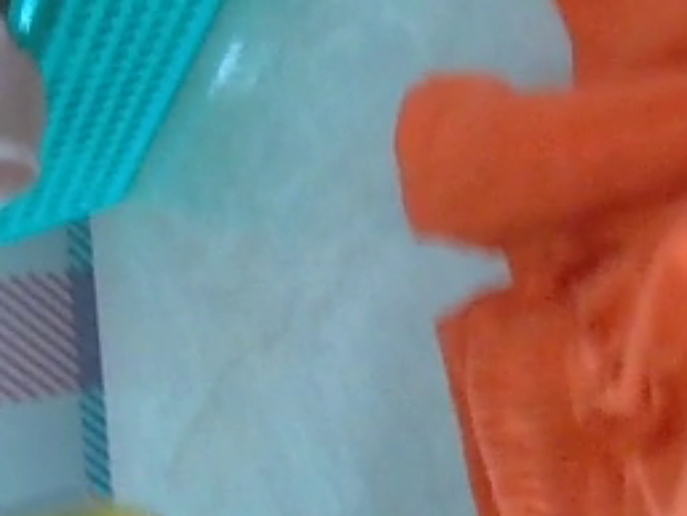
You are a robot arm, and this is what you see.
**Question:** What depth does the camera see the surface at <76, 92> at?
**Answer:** ~499 millimetres.

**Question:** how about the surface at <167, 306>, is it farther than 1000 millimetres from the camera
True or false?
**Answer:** False.

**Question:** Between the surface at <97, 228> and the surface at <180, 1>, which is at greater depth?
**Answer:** The surface at <97, 228>.

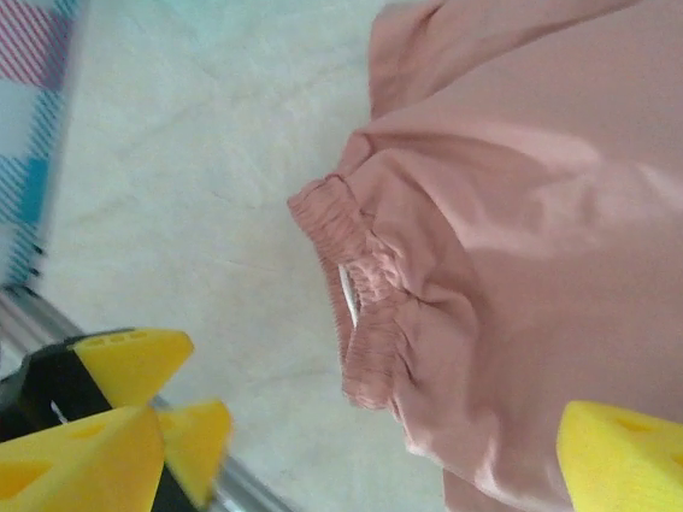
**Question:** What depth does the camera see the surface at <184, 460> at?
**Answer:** ~180 millimetres.

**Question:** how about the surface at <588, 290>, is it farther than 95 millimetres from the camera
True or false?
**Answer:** True.

